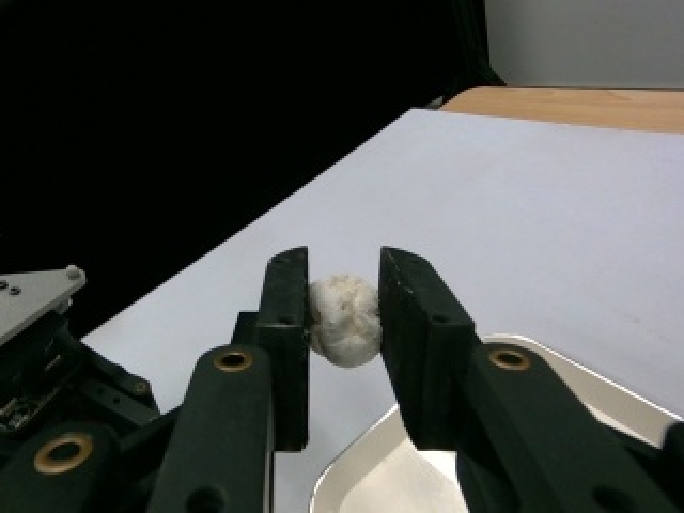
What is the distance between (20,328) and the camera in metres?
0.150

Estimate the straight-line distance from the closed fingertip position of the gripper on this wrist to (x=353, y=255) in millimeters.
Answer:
295

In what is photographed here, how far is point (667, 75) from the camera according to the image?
89.7 centimetres

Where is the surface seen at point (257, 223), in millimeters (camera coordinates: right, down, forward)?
(-98, -38, 532)

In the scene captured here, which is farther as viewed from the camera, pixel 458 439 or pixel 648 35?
pixel 648 35

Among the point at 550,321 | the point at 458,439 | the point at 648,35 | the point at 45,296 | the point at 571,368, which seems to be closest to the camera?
the point at 458,439

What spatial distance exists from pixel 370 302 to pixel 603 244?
26.6cm

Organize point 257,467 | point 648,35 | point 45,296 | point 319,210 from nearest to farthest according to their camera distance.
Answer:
point 257,467 < point 45,296 < point 319,210 < point 648,35

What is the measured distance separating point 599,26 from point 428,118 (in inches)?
24.25

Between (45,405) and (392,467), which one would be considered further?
(392,467)

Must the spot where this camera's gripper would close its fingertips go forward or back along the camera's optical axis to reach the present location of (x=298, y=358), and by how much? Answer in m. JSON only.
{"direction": "back", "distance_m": 0.039}

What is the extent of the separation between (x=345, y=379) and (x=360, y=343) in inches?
8.67

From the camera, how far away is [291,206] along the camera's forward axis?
534mm

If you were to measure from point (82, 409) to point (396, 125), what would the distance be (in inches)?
19.97

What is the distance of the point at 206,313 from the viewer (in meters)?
0.427

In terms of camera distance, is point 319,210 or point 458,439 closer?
point 458,439

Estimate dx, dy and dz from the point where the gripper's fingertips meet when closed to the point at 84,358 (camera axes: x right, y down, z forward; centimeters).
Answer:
(-11.0, 3.7, 7.8)

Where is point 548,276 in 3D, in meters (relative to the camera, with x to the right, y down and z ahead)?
(0.130, 0.013, 0.306)

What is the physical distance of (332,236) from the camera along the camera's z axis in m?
0.449

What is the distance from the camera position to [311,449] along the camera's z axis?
271 mm

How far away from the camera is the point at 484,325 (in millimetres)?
293

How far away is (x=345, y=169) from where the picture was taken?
0.555 metres

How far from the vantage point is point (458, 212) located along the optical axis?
397 mm

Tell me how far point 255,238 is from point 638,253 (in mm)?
348

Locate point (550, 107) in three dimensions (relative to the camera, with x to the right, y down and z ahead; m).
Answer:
(0.214, -0.153, 0.495)

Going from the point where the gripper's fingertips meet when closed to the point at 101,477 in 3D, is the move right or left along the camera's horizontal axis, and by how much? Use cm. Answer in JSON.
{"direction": "left", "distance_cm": 2.6}

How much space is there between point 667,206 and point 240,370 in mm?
336
